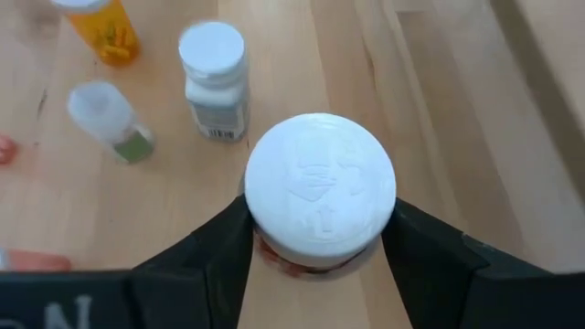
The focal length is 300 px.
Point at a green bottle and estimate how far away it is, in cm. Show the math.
Location: (134, 145)
Endpoints: (77, 87), (147, 156)
Apparent size = √((147 − 77)² + (156 − 87)²) = 98 px
Real size ≈ 6.4 cm
Depth = focal length × real size ÷ apparent size = 300 × 6.4 ÷ 98 = 19.6 cm
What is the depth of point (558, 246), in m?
0.231
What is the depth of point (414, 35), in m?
0.310
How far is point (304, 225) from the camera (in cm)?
8.5
